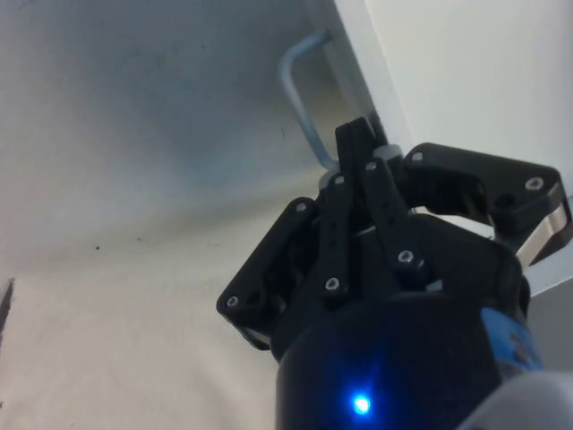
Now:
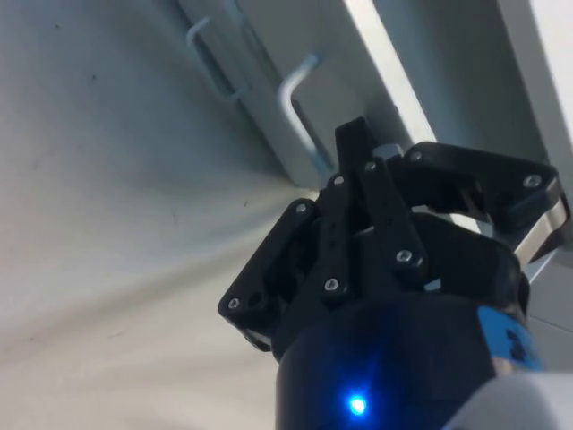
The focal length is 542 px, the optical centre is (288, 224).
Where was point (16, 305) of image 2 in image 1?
[127, 204]
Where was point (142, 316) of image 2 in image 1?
[240, 230]
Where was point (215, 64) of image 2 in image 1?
out of view
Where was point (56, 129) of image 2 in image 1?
[183, 24]
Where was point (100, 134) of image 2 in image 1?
[224, 35]
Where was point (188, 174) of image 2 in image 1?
[302, 88]
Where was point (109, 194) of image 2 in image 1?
[225, 101]
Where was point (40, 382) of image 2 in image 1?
[141, 281]
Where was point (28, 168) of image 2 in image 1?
[151, 63]
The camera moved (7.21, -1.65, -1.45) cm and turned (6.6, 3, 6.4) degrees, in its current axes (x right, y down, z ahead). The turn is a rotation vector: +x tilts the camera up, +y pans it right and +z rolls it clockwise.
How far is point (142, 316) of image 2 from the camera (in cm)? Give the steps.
Same point in image 1: (240, 230)
Lens distortion: small
Corrected for the turn = (240, 230) rotated by (-6.6, -3, -6.4) degrees = (215, 300)
Parallax in x = 215 - 142 = 73 px
Pixels from centre = 215 - 288 = -73 px
Depth = (focal length × move right - pixels from centre × move ahead) / parallax = (542 × 7.21 - (-73) × (-1.45)) / 73 = (3907.82 - 105.85) / 73 = 3801.97 / 73 = 52.1 cm
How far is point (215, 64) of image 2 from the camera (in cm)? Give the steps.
Same point in image 1: out of view, so can't triangulate
Estimated depth ≈ 50.1 cm
